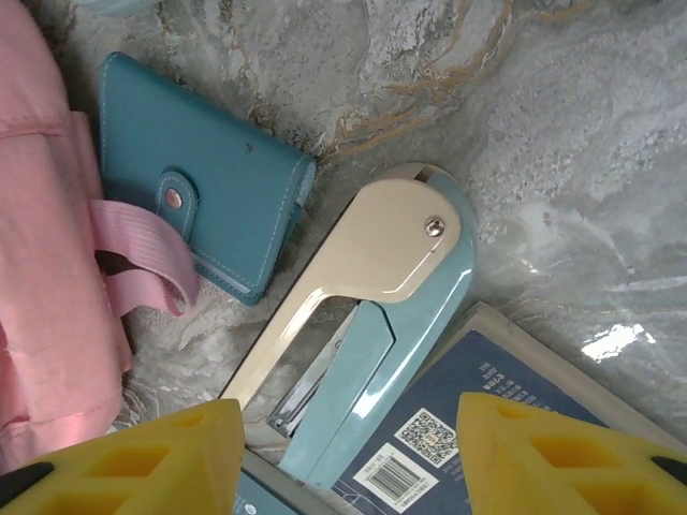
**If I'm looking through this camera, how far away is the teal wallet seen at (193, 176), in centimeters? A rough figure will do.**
About 18 centimeters

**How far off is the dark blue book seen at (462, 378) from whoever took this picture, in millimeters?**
About 168 millimeters

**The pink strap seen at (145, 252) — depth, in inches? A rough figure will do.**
About 7 inches

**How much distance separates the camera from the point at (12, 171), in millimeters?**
About 161 millimeters

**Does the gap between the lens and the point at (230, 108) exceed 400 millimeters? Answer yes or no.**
No

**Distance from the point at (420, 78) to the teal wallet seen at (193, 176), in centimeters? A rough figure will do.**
About 10 centimeters

